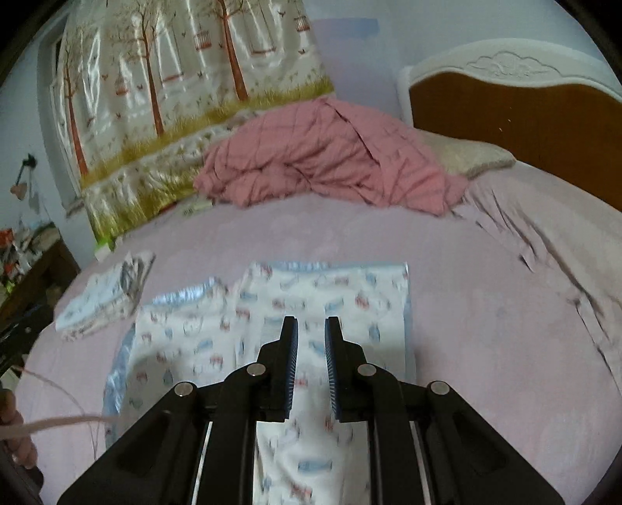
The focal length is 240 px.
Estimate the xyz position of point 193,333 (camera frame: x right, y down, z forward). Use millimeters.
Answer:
(-196, 119, 351)

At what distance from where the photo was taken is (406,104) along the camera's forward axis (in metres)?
1.034

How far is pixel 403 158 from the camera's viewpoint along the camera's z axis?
556mm

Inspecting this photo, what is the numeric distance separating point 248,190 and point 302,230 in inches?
13.74

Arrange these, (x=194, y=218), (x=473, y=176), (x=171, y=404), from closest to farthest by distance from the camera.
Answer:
1. (x=171, y=404)
2. (x=473, y=176)
3. (x=194, y=218)

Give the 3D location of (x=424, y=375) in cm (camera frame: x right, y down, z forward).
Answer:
(13.1, 13.1, 23.1)

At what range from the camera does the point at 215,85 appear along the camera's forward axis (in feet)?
2.594

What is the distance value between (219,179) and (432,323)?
818 mm

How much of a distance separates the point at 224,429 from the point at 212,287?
0.439 meters

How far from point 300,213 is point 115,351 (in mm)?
598

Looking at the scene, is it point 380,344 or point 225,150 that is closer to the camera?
point 380,344

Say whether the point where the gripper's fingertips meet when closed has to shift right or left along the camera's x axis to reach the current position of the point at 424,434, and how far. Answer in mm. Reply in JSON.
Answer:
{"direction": "right", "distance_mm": 33}

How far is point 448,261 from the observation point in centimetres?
37.3

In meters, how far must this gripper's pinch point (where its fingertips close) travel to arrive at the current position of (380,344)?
0.175

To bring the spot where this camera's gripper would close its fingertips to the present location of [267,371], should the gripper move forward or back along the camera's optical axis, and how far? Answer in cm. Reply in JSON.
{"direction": "back", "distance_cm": 5.4}

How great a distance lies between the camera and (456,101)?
0.698 m

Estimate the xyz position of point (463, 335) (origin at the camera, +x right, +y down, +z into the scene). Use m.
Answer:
(0.200, 0.096, 0.256)

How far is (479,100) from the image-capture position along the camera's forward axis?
0.584 meters

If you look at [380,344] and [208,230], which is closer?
[380,344]

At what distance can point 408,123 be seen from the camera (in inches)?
43.40

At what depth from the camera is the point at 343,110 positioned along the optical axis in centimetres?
71.4

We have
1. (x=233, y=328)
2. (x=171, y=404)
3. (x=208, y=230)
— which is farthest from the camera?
(x=208, y=230)

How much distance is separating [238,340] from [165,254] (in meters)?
0.525

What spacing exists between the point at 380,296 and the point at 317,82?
43.96 inches

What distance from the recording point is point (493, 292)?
0.952 ft

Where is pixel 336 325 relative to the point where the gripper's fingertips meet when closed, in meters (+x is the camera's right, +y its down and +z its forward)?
(0.011, -0.007, -0.022)

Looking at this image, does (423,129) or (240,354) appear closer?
(240,354)
